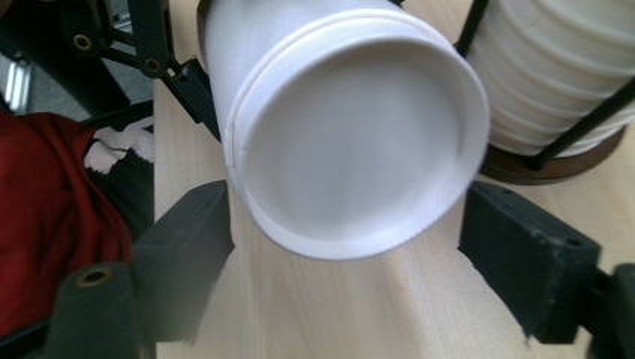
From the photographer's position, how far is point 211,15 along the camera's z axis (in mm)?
111

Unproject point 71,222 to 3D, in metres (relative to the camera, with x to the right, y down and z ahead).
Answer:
(-0.198, 0.035, 0.260)

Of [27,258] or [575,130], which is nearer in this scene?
[575,130]

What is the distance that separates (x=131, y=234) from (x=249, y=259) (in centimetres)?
15.7

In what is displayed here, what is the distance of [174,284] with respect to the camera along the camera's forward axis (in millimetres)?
75

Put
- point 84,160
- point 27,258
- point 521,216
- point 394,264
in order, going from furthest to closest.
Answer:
point 84,160 → point 27,258 → point 394,264 → point 521,216

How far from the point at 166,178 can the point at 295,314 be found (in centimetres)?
11.8

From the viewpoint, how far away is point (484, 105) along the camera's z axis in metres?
0.06

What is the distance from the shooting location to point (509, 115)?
0.504ft

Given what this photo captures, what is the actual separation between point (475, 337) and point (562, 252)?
0.11 metres

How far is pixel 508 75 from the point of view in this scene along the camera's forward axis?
0.464ft

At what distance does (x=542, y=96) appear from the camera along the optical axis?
13.5cm

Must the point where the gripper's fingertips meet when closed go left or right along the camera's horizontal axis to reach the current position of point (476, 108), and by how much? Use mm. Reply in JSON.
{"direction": "right", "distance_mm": 21}

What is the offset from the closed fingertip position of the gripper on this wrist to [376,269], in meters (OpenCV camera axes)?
(0.024, 0.043, 0.065)

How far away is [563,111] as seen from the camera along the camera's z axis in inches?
5.37

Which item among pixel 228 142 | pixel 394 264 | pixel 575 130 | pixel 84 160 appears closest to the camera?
pixel 228 142

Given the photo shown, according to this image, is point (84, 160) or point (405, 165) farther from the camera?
point (84, 160)

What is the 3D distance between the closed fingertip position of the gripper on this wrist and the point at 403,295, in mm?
88

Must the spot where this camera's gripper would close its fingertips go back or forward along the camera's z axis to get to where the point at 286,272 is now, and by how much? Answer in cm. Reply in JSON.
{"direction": "forward", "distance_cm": 7.0}

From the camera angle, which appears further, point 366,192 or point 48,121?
point 48,121

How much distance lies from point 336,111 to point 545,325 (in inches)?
2.95

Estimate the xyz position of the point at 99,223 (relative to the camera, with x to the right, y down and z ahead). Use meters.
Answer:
(-0.184, 0.038, 0.273)

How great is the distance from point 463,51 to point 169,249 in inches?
6.27

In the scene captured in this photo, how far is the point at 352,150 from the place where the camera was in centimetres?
6.3

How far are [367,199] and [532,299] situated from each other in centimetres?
5.3

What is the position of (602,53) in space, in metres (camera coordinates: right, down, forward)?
(0.097, -0.043, 0.110)

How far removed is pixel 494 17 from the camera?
0.449 feet
